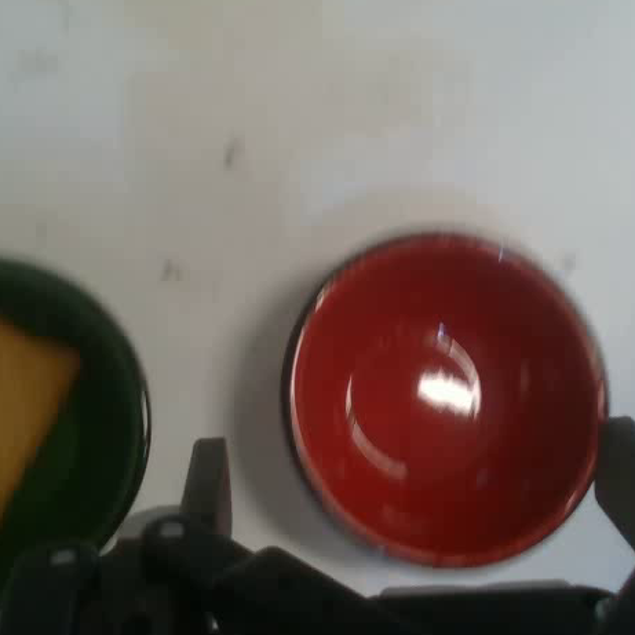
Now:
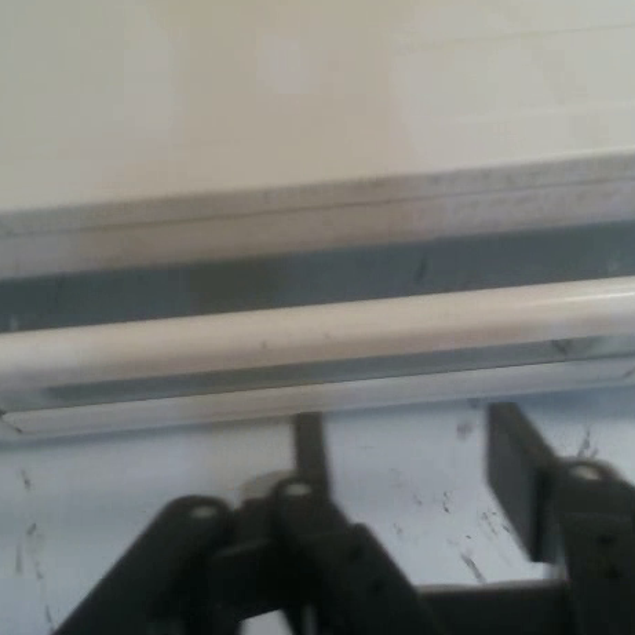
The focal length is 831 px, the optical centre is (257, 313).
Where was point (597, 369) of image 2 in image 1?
out of view
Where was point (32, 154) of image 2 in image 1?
out of view
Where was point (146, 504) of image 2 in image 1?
out of view
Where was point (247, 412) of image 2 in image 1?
out of view
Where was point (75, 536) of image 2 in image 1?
out of view
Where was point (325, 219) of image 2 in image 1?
out of view
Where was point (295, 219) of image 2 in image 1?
out of view
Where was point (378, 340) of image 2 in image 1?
out of view
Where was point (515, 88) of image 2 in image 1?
out of view
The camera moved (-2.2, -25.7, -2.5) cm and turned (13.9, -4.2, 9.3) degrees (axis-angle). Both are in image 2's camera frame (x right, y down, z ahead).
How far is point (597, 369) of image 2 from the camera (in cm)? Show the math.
Match in image 1: out of view, so can't triangulate
Depth by eye: about 51.4 cm
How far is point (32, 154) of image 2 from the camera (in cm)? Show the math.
Match in image 1: out of view, so can't triangulate
Depth by eye: about 29.9 cm
